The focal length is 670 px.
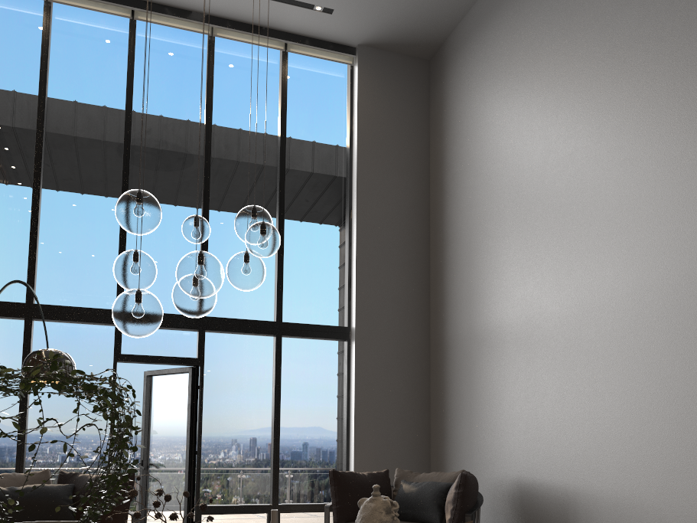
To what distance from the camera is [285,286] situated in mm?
7879

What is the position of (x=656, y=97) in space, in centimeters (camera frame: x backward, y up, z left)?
(-496, 113, -217)

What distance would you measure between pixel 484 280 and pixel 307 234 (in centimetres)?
229

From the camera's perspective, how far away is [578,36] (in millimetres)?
5984

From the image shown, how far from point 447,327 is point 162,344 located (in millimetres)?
3171

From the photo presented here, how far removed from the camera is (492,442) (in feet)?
20.9

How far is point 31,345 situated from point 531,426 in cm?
498

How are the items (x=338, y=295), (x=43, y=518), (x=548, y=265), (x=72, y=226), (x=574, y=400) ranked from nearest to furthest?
(x=43, y=518) < (x=574, y=400) < (x=548, y=265) < (x=72, y=226) < (x=338, y=295)

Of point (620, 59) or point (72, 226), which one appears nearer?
point (620, 59)

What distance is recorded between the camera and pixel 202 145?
315 inches

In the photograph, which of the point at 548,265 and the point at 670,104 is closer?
the point at 670,104

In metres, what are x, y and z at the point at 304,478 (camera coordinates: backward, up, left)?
(-7.34, -2.45, 0.51)

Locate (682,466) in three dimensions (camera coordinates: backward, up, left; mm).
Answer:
(-4156, -1314, -2175)

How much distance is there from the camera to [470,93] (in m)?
7.78

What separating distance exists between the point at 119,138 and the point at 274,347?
282cm

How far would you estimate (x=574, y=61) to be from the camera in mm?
5984

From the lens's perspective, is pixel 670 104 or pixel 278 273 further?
pixel 278 273

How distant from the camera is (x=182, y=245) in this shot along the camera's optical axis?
25.0 ft

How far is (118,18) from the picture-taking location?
26.5 feet

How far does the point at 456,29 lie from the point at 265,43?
7.28ft

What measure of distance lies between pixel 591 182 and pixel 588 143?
333 millimetres

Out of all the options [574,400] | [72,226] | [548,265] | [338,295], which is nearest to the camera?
[574,400]

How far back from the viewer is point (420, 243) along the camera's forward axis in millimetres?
8287
